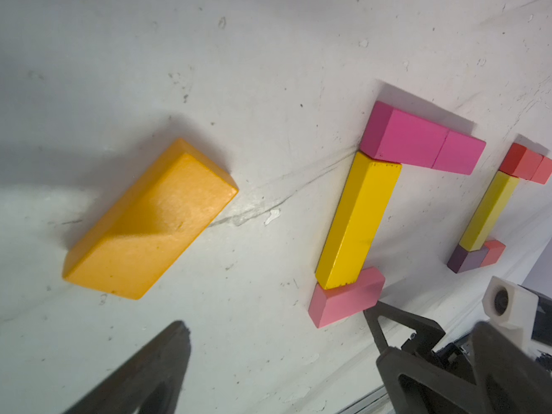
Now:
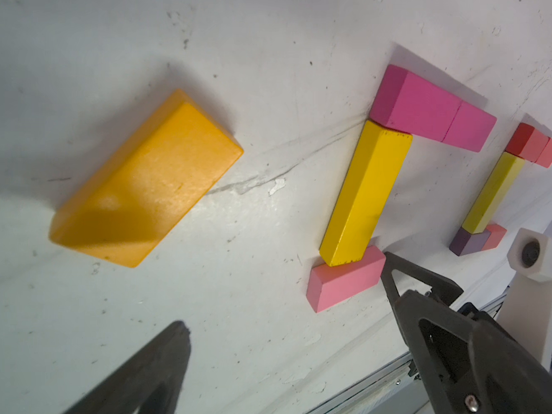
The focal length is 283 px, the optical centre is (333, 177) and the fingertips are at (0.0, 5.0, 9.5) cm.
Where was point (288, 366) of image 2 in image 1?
[287, 386]
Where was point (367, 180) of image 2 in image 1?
[358, 208]
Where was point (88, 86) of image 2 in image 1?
[98, 140]
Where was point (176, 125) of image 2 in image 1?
[176, 172]
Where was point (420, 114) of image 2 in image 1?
[408, 145]
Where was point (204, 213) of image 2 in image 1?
[203, 244]
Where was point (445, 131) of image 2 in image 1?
[434, 158]
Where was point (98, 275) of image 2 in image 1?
[105, 305]
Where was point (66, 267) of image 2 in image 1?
[76, 300]
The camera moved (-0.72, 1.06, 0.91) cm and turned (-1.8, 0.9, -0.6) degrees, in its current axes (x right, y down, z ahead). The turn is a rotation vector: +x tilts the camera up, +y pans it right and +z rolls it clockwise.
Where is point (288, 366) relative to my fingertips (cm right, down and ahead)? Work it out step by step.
In image 1: (287, 386)
Lens distortion: small
Without the rotation = (287, 386) rotated by (1.8, -0.9, 0.6) degrees = (281, 373)
Shift in x = 281 - 288 = -7 px, too small to triangulate
Depth: about 24.0 cm
Right of the camera: about -3.8 cm
Down from the camera: about 15.1 cm
From the fingertips = (right, down, depth) - fingertips = (-3.8, 15.1, 24.0) - (0.0, 5.0, 9.5) = (-3.8, 10.1, 14.5) cm
Between the fingers? no
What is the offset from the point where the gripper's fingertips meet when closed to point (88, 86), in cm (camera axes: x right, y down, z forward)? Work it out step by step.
In image 1: (98, 140)
Lens distortion: small
Without the rotation = (98, 140) rotated by (1.8, -0.9, 0.6) degrees = (90, 128)
Shift in y = 128 - 86 = 42 px
Pixels from centre = 128 - 177 = -49 px
Depth = (focal length * move down - pixels from centre * move ahead) / shift = (283 * 1.06 - (-49) * 0.91) / 42 = (299.98 - (-44.59)) / 42 = 344.57 / 42 = 8.2 cm
Right of the camera = (x - centre x) * depth / focal length = (88 - 333) * 8.2 / 283 = -7.1 cm
Down from the camera = (y - centre y) * depth / focal length = (86 - 177) * 8.2 / 283 = -2.6 cm
From the fingertips = (right, down, depth) - fingertips = (-7.1, -2.6, 8.2) - (0.0, 5.0, 9.5) = (-7.1, -7.6, -1.3) cm
Between the fingers? no
